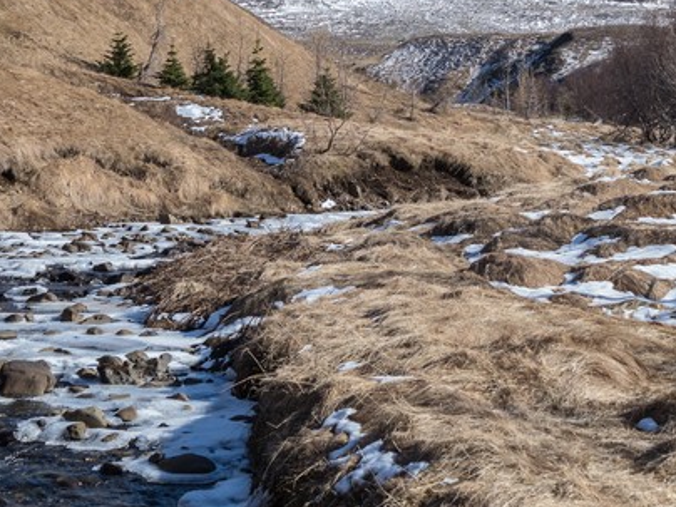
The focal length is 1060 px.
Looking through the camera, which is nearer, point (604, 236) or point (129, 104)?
point (604, 236)

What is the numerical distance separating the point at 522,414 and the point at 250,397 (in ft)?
12.4

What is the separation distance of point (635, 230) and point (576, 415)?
9.46 meters

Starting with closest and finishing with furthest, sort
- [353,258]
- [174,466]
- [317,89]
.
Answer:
[174,466]
[353,258]
[317,89]

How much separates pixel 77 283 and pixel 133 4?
48.6 meters

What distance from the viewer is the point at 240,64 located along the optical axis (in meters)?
67.0

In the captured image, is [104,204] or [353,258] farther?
[104,204]

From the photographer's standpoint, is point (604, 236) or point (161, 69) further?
point (161, 69)

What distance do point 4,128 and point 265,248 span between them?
12.6m

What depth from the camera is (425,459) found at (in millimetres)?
8100

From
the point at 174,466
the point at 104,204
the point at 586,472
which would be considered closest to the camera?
the point at 586,472

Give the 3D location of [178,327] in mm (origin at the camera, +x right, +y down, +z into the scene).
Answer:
(-2379, 1069, 16031)

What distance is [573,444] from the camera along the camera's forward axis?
27.9ft

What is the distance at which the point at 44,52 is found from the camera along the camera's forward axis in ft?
162

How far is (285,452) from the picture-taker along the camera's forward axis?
367 inches

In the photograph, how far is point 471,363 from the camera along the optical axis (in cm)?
1084

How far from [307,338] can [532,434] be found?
13.8 feet

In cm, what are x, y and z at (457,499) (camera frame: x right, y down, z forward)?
(81, 165, 741)

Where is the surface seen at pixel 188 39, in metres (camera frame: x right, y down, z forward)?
(-9.55, -13.65, 66.56)

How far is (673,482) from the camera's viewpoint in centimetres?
751

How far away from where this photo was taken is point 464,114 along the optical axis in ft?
206

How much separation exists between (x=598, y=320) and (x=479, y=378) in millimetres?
3310

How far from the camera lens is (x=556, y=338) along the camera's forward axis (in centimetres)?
1145
